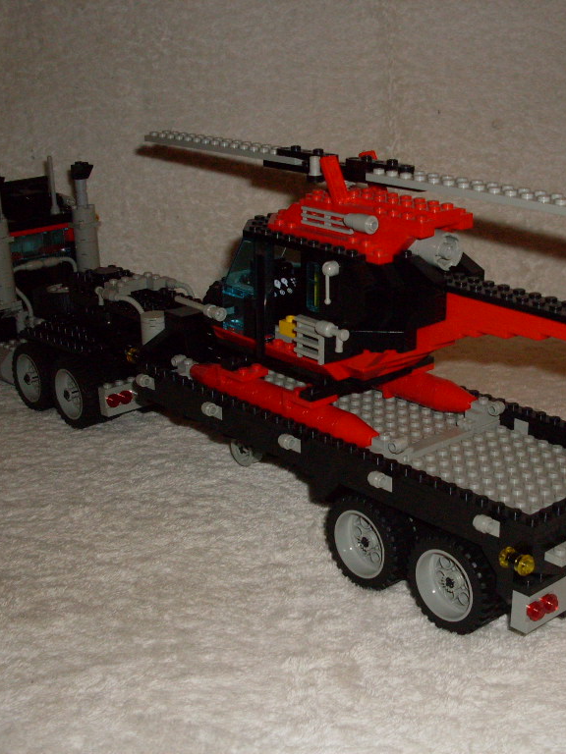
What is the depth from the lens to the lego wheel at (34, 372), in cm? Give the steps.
Edges: (29, 342), (34, 410)
Physical size parallel to the image plane ≈ 4.1 cm
Apparent size = √((34 - 29)² + (410 - 342)²) = 68 px
Focal length ≈ 1100 px
Distance = focal length × physical size / apparent size = 1100 × 4.1 / 68 = 66.3 cm
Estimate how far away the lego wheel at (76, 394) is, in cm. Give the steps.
Edges: (71, 360), (79, 429)
Physical size parallel to the image plane ≈ 4.0 cm
Apparent size = √((79 - 71)² + (429 - 360)²) = 69 px
Distance = focal length × physical size / apparent size = 1100 × 4.0 / 69 = 63.8 cm
